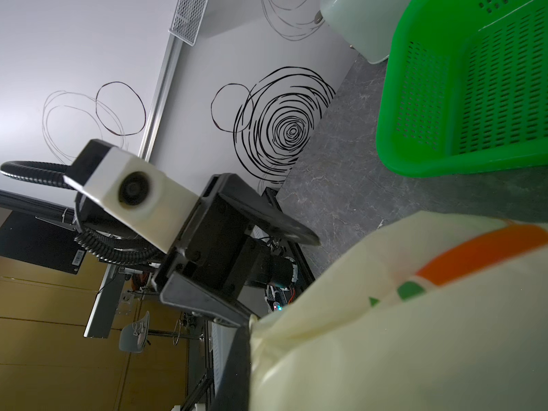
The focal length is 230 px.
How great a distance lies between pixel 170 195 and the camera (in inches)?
6.27

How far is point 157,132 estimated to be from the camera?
57.4cm

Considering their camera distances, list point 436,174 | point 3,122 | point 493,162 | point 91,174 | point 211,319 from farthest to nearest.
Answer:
point 3,122
point 436,174
point 493,162
point 211,319
point 91,174

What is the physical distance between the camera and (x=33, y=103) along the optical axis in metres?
0.48

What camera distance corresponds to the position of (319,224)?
509mm

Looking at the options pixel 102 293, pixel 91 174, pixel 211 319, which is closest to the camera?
pixel 91 174

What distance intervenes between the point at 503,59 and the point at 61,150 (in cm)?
86.5

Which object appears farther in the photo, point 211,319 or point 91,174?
point 211,319

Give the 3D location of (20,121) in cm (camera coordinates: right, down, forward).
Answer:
(-61.5, -18.9, 49.1)

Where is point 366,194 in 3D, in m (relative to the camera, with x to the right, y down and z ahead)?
(0.161, -0.018, 0.429)

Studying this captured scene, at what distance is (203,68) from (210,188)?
47.7 centimetres

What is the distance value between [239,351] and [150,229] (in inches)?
4.38

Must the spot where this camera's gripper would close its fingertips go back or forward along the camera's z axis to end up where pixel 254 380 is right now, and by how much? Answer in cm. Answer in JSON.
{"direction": "back", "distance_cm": 3.0}

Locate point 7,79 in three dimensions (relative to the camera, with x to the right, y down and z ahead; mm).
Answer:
(-596, -261, 448)

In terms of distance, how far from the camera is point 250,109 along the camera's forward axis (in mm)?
625

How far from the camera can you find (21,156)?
52.5 centimetres

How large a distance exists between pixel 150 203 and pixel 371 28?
461mm

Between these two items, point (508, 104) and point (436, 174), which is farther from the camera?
point (508, 104)

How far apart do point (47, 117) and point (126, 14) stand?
0.30m

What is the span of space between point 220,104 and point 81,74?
1.050 feet

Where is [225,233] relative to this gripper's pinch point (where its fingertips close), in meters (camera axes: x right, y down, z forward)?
(-0.031, -0.029, 0.092)

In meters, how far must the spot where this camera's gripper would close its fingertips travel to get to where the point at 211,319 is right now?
0.07

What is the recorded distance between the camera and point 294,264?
1.714 ft

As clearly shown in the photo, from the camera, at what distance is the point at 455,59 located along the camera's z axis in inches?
13.81

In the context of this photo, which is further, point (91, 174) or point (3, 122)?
point (3, 122)

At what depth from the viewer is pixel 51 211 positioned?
0.63 meters

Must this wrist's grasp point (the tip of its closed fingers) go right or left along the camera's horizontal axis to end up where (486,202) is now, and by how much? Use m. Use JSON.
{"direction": "right", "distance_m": 0.248}
